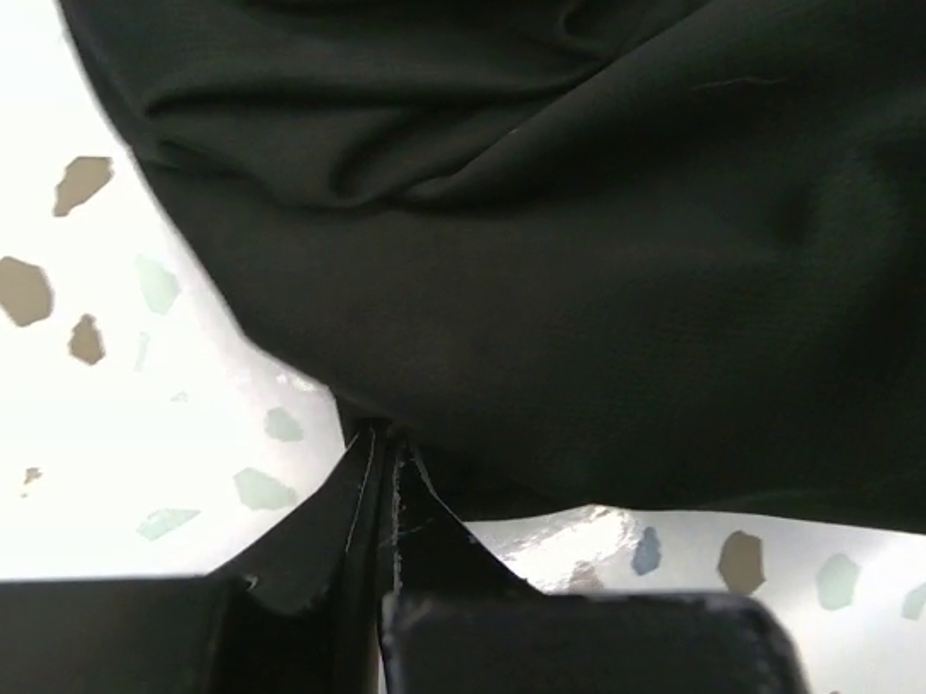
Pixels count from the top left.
Counting only the direction the gripper points, the black cloth @ (592, 200) is ahead of the jaw tips by 3.0 cm.
Relative to the end effector, the black cloth @ (592, 200) falls on the right.
